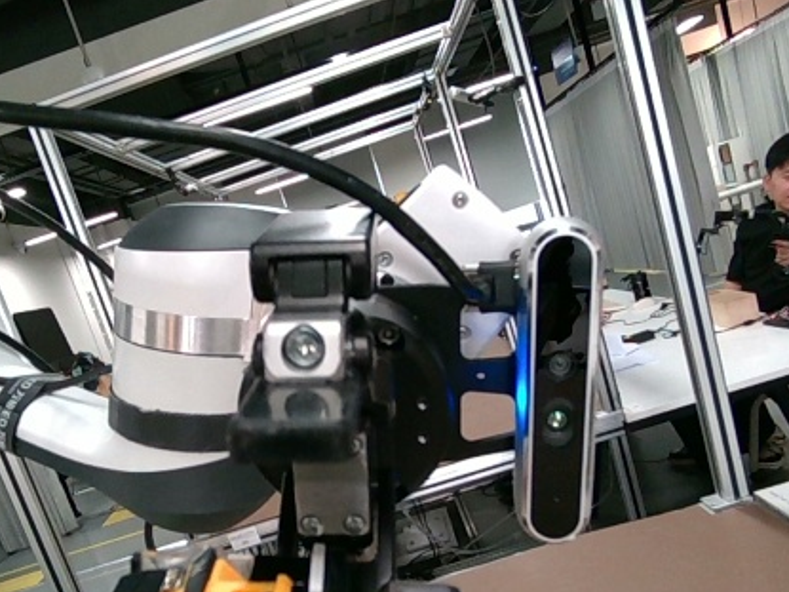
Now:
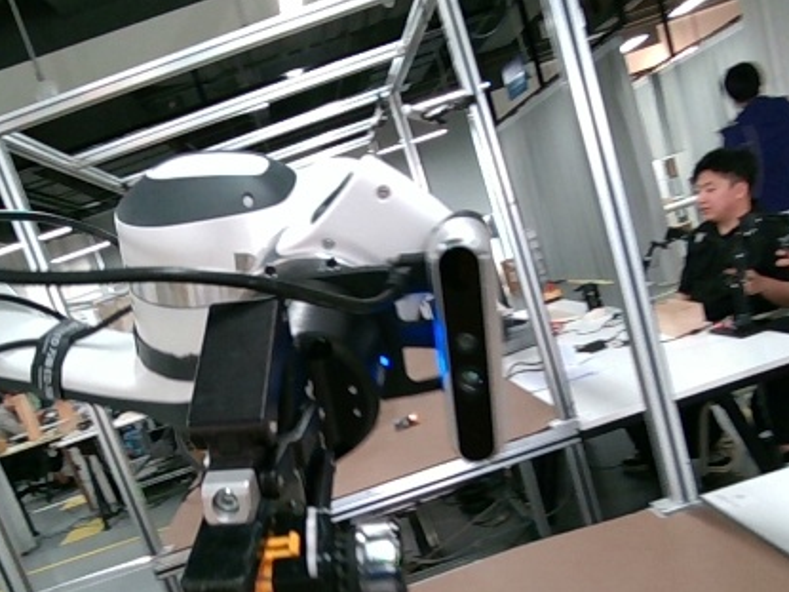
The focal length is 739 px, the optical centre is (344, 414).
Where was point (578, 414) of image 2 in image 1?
[624, 405]
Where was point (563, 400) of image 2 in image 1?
[609, 392]
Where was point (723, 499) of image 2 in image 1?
[777, 497]
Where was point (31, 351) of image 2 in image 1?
moved
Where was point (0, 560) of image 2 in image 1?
[42, 541]
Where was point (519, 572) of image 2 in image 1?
[561, 566]
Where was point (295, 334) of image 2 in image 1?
moved
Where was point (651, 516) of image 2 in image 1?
[700, 512]
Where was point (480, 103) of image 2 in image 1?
[529, 86]
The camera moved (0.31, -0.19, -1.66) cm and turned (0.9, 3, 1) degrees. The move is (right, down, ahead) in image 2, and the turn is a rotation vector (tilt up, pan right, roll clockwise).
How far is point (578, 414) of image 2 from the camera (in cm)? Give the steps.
In image 1: (624, 405)
Lens distortion: small
Without the rotation = (624, 405) rotated by (-0.9, -3, -1) degrees = (580, 412)
Shift in x = 580 − 578 = 2 px, too small to triangulate
Estimated depth ≈ 202.7 cm
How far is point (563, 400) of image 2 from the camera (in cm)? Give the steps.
In image 1: (609, 392)
Lens distortion: small
Without the rotation = (609, 392) rotated by (-0.9, -3, -1) degrees = (566, 400)
Shift in x = 566 − 563 = 3 px, too small to triangulate
Estimated depth ≈ 195.2 cm
